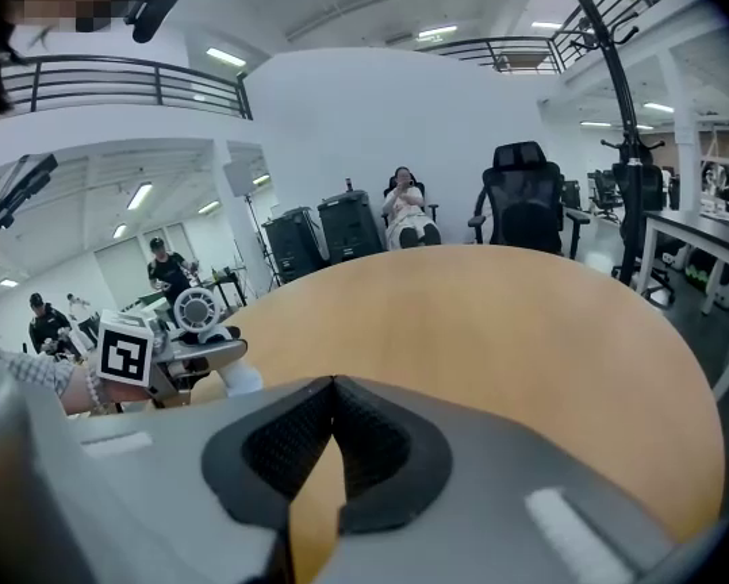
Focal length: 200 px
The straight-line distance between the seated person at 410,222 and point 329,173 is 1.25 m.
The picture puts the seated person at 410,222 at a depth of 1.95 m.
Measured from the camera, the fan at 194,310 is 0.20 m away.
Point 227,158 and the fan at 194,310 are 2.73 m apart.
Point 348,273 has a depth from the camera of 0.64 m.
